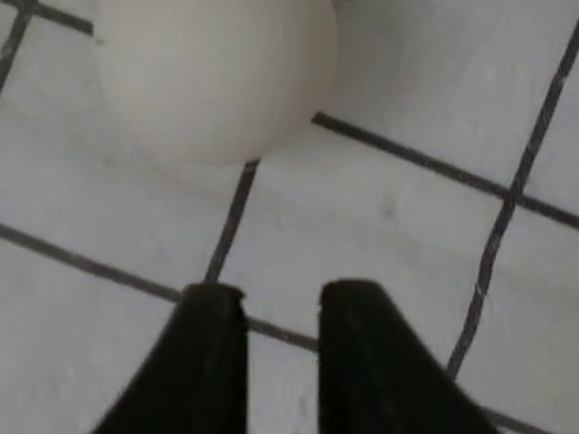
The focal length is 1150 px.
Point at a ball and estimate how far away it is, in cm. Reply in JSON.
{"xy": [213, 33], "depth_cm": 17.9}
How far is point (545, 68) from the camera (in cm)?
21.7
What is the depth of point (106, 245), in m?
0.209
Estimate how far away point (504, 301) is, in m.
0.218
